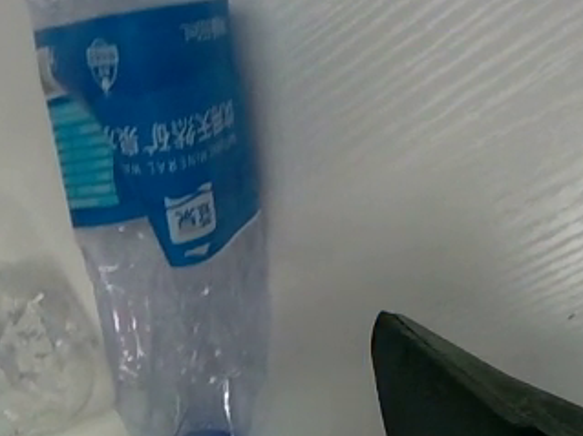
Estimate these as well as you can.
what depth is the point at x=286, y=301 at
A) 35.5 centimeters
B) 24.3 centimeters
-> B
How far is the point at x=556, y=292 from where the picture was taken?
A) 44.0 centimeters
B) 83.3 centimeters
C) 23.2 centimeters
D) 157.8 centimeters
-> C
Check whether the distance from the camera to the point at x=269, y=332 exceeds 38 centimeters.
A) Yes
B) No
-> B
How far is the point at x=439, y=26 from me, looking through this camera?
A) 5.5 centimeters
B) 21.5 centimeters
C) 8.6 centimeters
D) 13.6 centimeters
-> B
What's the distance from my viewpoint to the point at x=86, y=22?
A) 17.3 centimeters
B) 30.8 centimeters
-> A
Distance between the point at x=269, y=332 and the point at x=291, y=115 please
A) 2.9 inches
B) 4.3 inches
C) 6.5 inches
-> A
